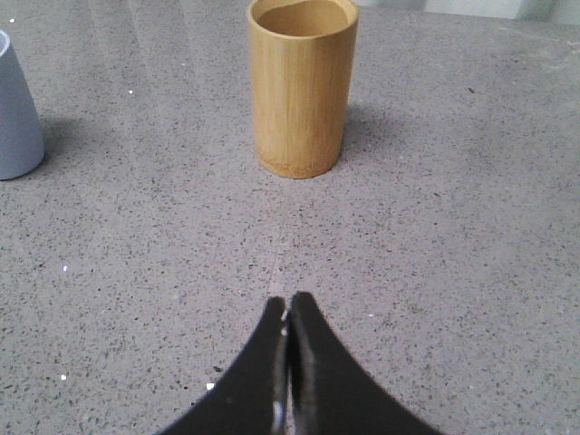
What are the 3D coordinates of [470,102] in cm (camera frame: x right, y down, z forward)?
(19.3, -10.9, 47.3)

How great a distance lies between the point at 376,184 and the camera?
38.6cm

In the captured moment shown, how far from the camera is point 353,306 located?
30.4 cm

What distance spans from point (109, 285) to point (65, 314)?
0.104 ft

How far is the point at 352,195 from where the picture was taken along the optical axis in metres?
0.377

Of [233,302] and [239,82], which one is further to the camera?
[239,82]

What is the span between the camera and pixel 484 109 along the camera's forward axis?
1.527 feet

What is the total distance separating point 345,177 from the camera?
0.391 m

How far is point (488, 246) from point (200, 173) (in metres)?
0.242

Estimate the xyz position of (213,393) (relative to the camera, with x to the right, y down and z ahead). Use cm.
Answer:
(-1.2, 3.0, 7.2)

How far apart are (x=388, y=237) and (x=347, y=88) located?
0.121 meters

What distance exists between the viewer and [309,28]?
0.352 meters

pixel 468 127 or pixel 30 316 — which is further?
pixel 468 127

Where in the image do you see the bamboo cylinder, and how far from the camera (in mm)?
[302,86], 324 mm

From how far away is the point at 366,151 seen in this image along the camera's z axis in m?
0.416

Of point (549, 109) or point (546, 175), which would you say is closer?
point (546, 175)

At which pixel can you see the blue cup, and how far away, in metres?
[15,110], 0.347 metres

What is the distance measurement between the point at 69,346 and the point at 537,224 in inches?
13.88

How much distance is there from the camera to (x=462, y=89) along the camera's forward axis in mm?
490
